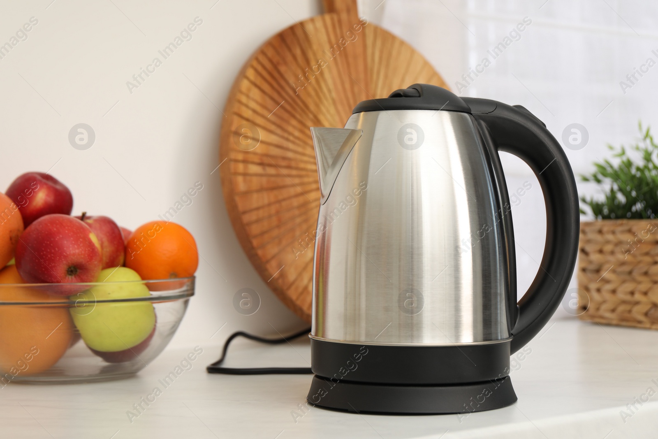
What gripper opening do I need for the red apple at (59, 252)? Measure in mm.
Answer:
72
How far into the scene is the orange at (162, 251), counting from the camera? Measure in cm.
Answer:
82.7
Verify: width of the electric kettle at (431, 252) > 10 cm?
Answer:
Yes
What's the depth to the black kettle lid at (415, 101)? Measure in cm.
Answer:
67.3
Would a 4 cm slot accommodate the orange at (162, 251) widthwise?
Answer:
No
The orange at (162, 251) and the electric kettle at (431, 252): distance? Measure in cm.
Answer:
28.8
